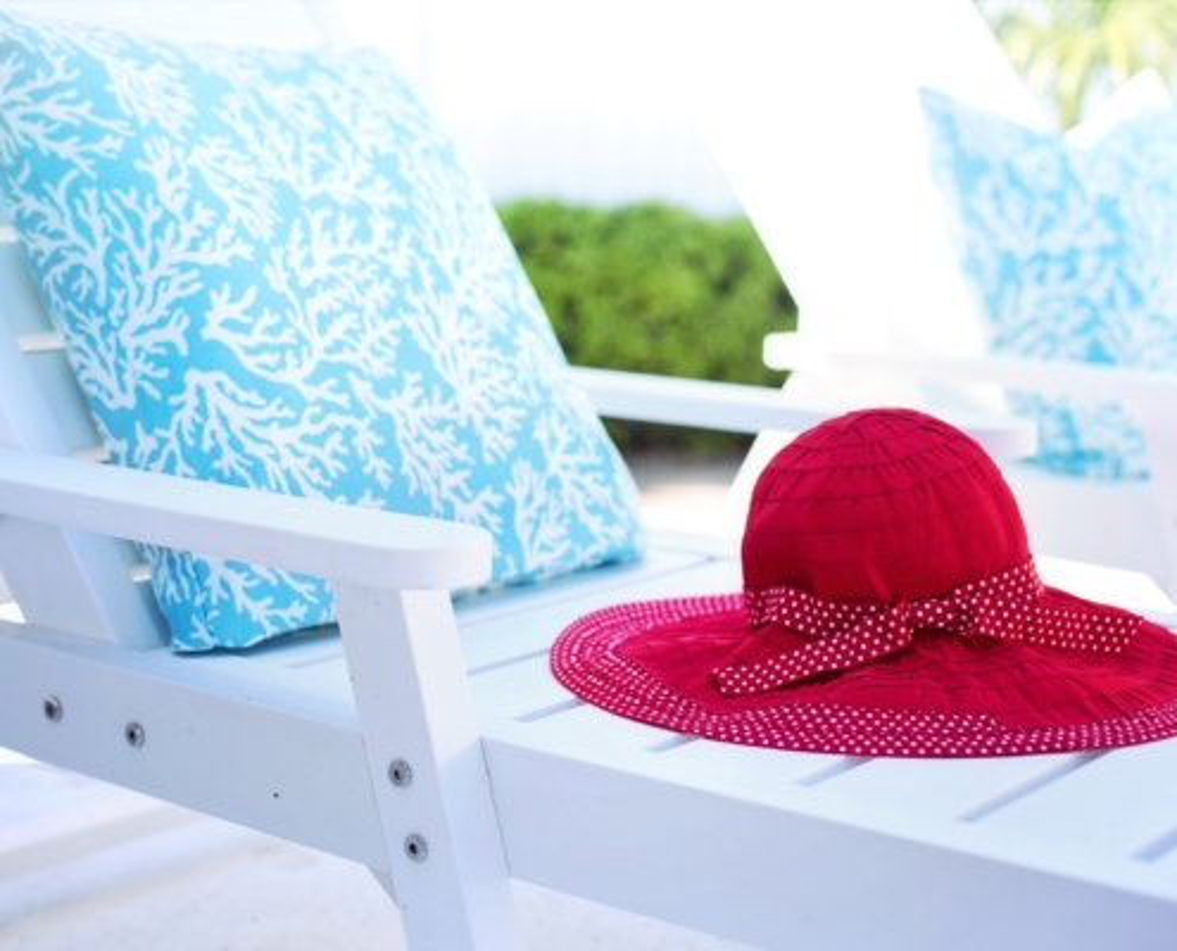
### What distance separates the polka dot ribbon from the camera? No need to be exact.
6 feet.

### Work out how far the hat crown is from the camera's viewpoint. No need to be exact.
6 feet.

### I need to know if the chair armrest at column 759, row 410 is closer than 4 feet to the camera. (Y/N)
N.

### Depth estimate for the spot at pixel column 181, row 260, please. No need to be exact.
6 feet.

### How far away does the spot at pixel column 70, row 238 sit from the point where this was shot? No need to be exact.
6 feet.

